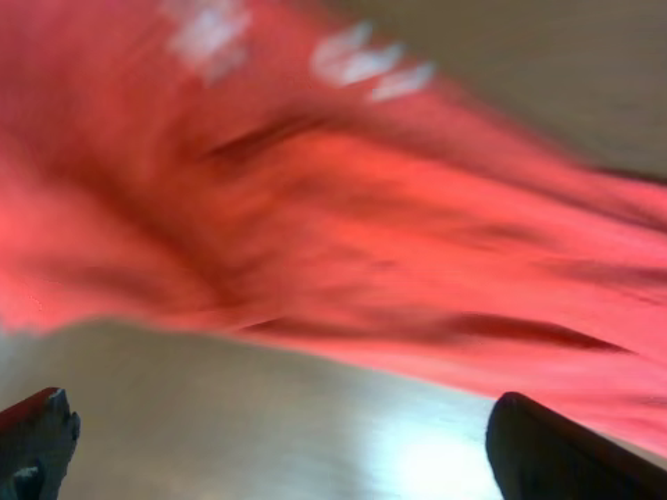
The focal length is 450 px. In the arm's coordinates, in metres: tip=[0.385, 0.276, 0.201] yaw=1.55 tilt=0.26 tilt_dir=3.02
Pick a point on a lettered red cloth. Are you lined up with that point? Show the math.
Lettered red cloth: at (189, 164)
Where the gripper would land: (273, 250)
Error right in the picture: about -0.052 m
Error up in the picture: about 0.054 m
Picture right, in the arm's axes = (cos(yaw), sin(yaw)) = (cos(1.55), sin(1.55)) = (0.021, 1.000)
Picture up, in the arm's axes = (-sin(yaw), cos(yaw)) = (-1.000, 0.021)
Move = error right * picture right + error up * picture up = -0.052 * (0.021, 1.000) + 0.054 * (-1.000, 0.021) = (-0.055, -0.051) m
Goal = tip + move = (0.385, 0.276) + (-0.055, -0.051) = (0.330, 0.225) m
Length of the move = sqrt((-0.055)^2 + (-0.051)^2) = 0.075 m
Lined up (within 0.02 m)? 0.075 >= 0.02, so no
